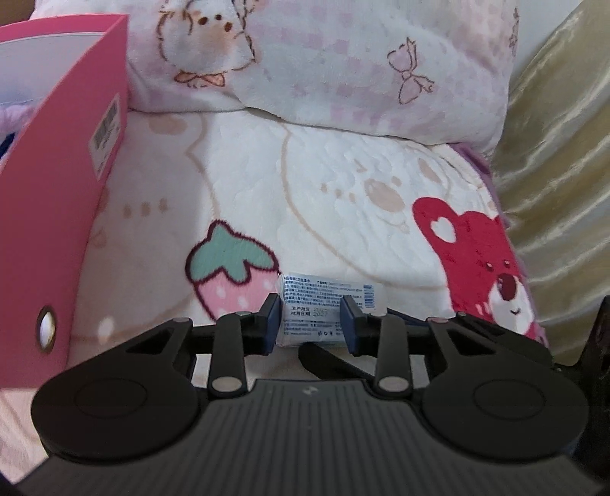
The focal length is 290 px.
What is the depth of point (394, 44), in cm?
23.3
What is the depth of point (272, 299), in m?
0.144
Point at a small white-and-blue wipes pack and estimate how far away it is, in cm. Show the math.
Pixel: (311, 311)
Opposite edges: (329, 342), (334, 279)
Apparent size = √((334 − 329)² + (342 − 279)²) = 63 px
True size ≈ 3.6 cm
Depth = focal length × true size / apparent size = 290 × 3.6 / 63 = 16.6 cm
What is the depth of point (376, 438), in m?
0.043
